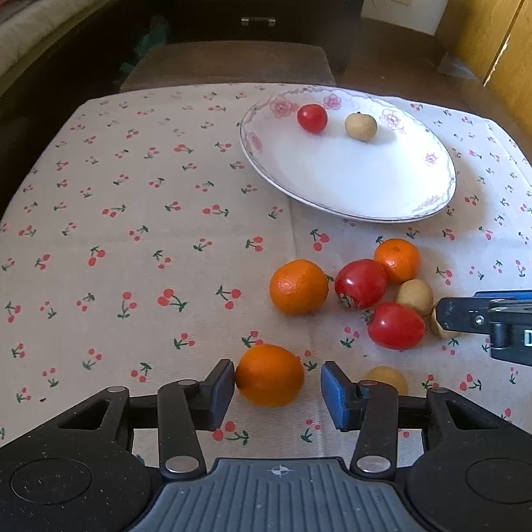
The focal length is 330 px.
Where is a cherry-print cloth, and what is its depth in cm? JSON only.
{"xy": [134, 253], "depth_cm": 21.1}
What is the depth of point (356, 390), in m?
0.109
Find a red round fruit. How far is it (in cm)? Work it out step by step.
Location: (361, 280)
Endpoints: (350, 262), (373, 304)
Apparent size = √((373 - 350)² + (304 - 262)²) = 48 px
Actual size ≈ 2.9 cm
Depth = focal length · actual size / apparent size = 330 · 2.9 / 48 = 19.9 cm
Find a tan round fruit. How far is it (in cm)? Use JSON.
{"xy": [414, 294], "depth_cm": 19.5}
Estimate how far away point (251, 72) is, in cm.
34.7
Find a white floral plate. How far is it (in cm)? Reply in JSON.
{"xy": [397, 177], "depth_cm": 26.6}
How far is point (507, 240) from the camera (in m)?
0.252
